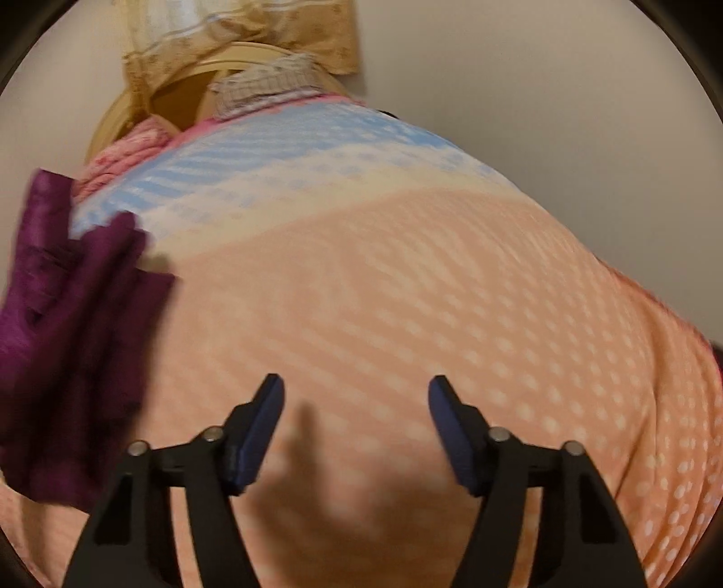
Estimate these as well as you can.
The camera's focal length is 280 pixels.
Give me the depth of the bed at 406,281.
21.8 cm
Measure the bed at 406,281 to the point at 223,379, straight line.
15.6 cm
Is the point at 556,379 in front of the point at 450,255, as seen from the camera? True or false?
True
is the point at 507,279 more distant from the lens than the point at 274,90
True or false?
False
Give me the depth of the point at 223,379.
17.1 cm
How far away does the point at 151,192 sit from the point where this was shot?
50.5 cm
Distance, the point at 151,192 to the point at 488,209?
71.6 cm
depth from camera for the point at 488,209
29.1 cm
